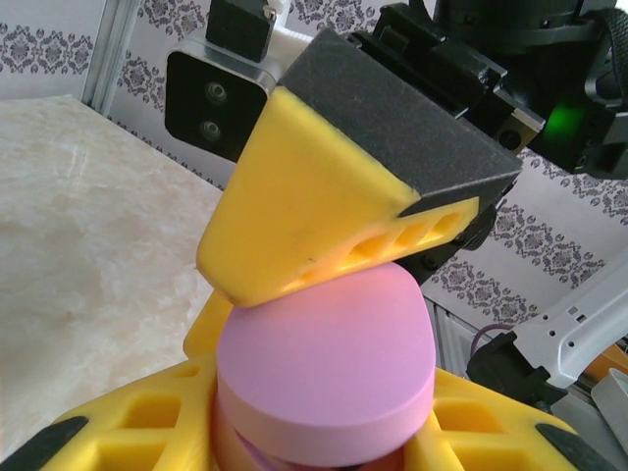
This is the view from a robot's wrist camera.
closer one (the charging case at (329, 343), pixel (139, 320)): The charging case at (329, 343)
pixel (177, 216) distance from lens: 0.558m
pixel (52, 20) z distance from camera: 0.587m
